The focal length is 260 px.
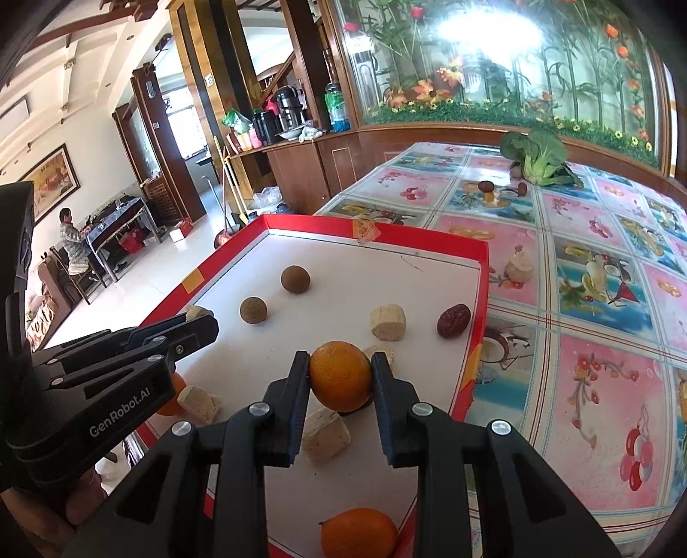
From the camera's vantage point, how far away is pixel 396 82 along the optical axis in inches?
40.70

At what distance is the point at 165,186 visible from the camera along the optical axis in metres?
2.911

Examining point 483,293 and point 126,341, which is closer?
point 126,341

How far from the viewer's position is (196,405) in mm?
134

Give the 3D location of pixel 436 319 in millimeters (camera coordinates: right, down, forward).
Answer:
(70, 21, 184)

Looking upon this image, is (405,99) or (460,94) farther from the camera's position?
(405,99)

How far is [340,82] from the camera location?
1.110 meters

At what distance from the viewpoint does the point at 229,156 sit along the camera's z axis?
1.688 metres

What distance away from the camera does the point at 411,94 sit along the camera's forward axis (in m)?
1.038

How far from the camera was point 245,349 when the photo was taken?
0.191m

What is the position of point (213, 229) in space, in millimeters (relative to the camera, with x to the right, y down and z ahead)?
(-1420, -677, 2662)

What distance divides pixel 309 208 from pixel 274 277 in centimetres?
149.6

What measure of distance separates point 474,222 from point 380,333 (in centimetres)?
20.4

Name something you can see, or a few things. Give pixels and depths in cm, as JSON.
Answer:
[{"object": "orange", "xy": [340, 374], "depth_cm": 10.4}]

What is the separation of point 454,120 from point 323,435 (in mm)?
1397

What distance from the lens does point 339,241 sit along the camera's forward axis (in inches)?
10.97

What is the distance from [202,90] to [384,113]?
1487 mm

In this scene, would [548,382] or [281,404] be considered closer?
[281,404]
